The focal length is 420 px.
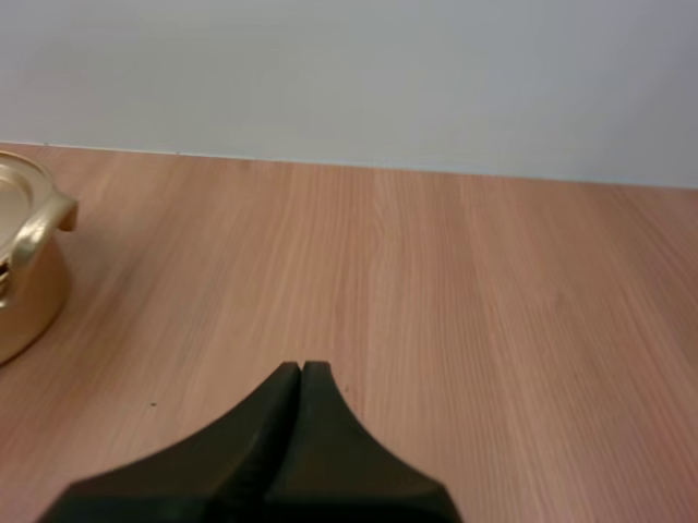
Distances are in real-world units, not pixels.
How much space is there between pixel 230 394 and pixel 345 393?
0.222 ft

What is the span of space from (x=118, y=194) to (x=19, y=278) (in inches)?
7.33

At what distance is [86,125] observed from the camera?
416 mm

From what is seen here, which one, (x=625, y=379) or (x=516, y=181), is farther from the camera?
(x=516, y=181)

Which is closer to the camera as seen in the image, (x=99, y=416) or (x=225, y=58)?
(x=99, y=416)

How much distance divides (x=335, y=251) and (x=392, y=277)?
51 mm

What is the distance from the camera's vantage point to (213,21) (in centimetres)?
34.1

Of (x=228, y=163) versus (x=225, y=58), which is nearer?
(x=225, y=58)

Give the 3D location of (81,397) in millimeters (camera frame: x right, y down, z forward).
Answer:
(-158, 77, 244)

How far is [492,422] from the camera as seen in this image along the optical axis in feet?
0.799

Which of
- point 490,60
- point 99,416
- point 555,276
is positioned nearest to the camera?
point 99,416

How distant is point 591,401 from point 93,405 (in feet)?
0.968

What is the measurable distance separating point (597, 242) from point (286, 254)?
264 mm

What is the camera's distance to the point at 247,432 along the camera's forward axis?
0.073 m

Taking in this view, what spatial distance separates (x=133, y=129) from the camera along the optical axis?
1.360 feet

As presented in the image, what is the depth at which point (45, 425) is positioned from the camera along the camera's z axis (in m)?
0.232

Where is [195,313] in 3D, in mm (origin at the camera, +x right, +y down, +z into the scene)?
(-107, 33, 290)

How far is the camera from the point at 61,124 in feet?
1.366

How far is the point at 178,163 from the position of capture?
0.418 meters

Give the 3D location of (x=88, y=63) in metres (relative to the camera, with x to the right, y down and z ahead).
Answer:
(-0.233, -0.180, 0.371)

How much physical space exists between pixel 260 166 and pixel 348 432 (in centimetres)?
37.7

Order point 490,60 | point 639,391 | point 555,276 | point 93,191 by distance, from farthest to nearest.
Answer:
point 93,191 → point 490,60 → point 555,276 → point 639,391

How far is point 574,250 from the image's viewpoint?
352 mm
